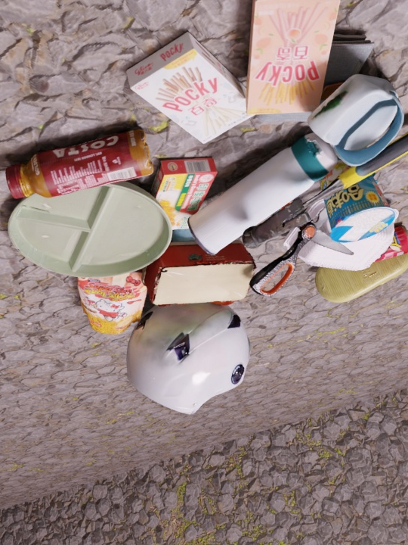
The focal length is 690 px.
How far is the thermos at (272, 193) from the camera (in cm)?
97.8
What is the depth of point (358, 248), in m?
1.151
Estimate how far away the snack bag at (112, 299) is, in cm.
120.6
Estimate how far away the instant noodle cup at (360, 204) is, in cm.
101.6
